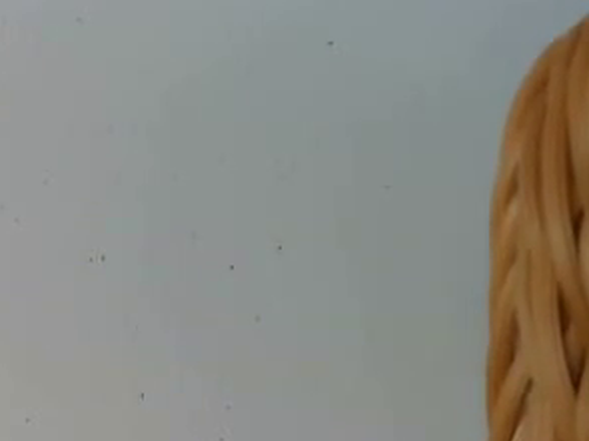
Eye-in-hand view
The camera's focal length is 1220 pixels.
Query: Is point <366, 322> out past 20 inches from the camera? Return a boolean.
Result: False
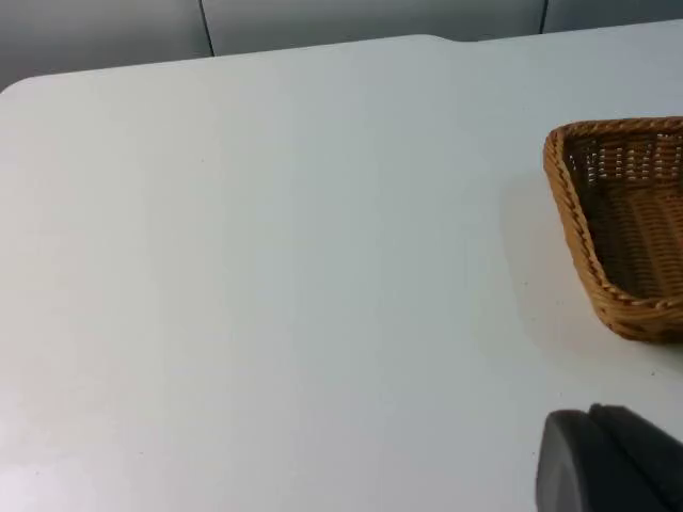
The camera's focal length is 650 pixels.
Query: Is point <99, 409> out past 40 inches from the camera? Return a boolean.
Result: False
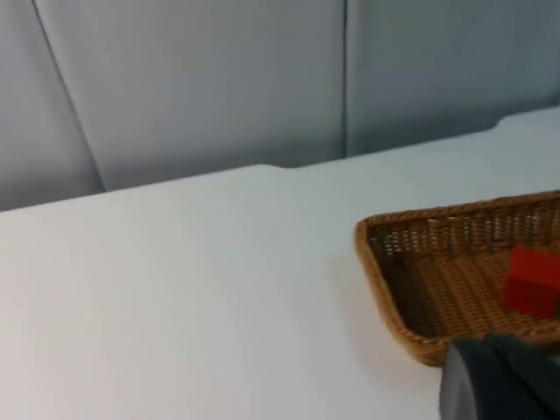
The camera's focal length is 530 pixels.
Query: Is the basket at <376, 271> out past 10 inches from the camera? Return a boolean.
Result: True
